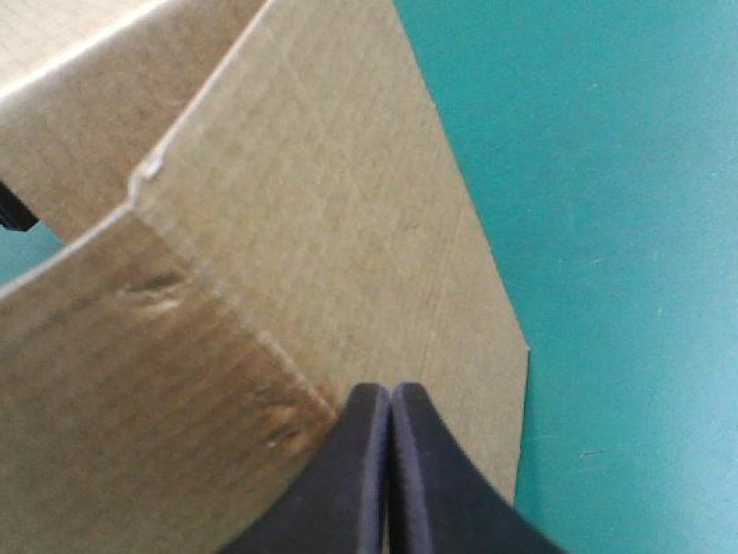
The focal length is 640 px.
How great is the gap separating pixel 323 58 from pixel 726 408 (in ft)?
0.545

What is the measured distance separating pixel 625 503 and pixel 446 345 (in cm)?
8.7

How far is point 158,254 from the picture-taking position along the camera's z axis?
89mm

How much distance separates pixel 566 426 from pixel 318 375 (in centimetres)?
14.4

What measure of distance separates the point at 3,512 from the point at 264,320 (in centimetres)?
5.7

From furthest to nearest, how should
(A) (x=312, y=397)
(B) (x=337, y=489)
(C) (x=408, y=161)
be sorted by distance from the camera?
(C) (x=408, y=161)
(A) (x=312, y=397)
(B) (x=337, y=489)

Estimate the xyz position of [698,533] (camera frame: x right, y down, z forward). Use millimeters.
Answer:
(96, 75, 191)

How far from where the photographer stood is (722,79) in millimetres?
265

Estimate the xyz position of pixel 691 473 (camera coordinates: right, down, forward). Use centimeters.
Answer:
(9.9, 6.0, 19.9)

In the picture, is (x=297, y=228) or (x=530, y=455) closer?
(x=297, y=228)

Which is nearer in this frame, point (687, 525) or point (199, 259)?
point (199, 259)

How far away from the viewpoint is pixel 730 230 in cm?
23.1

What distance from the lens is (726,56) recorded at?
26.9 cm

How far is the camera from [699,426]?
0.671 ft

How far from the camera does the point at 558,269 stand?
262 mm

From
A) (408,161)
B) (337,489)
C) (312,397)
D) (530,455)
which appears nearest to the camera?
(337,489)

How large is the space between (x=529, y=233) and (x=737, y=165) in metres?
0.082

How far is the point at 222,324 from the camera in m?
0.098

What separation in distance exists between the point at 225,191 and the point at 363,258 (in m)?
0.043

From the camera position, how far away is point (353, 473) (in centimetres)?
8.7

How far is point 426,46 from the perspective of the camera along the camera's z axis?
39.0 centimetres

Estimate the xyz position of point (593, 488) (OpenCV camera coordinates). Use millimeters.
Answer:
(74, 69, 214)

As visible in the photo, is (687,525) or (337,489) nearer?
(337,489)
